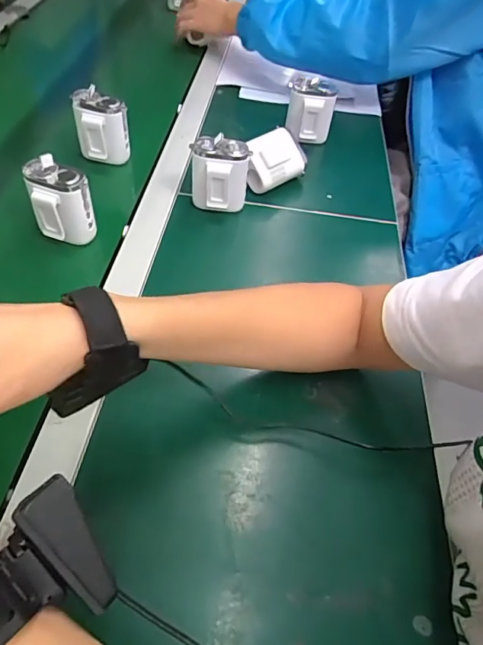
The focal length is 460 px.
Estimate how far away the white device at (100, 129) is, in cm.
63.1
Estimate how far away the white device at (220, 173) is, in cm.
57.4
